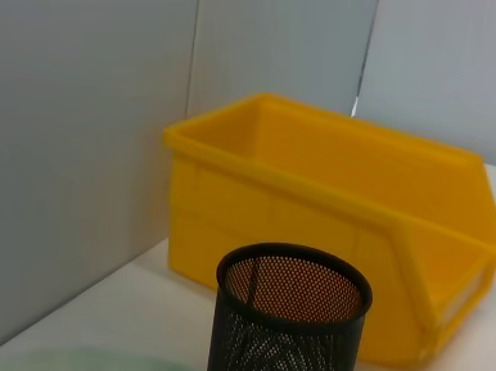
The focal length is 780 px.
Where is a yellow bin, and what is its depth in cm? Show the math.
Location: (264, 193)
Edges: (172, 184), (492, 278)
Size in pixels = sqrt((492 - 172)**2 + (278 - 184)**2) = 334 px
Physical size ~ 23.9 cm
Depth = focal length * physical size / size in pixels = 780 * 23.9 / 334 = 55.8 cm
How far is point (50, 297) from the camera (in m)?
0.553
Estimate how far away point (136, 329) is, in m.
0.550
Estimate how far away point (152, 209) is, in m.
0.632
